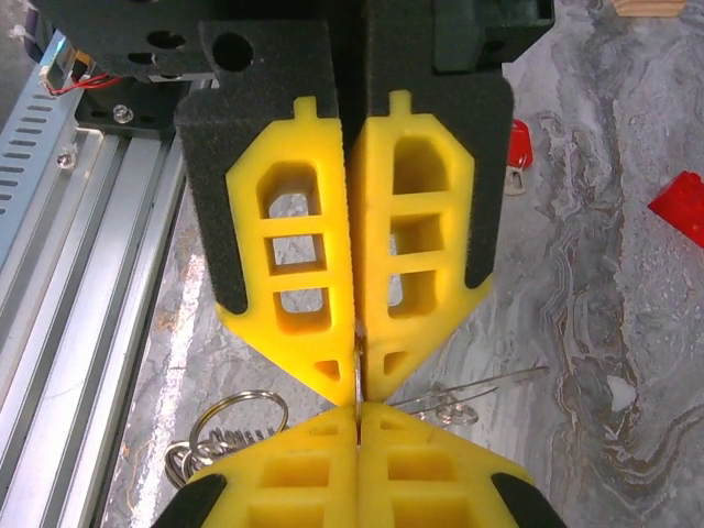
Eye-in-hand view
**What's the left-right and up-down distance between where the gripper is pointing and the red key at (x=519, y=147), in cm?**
12.8 cm right and 1.2 cm up

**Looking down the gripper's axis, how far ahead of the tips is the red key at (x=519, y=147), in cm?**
26.8 cm

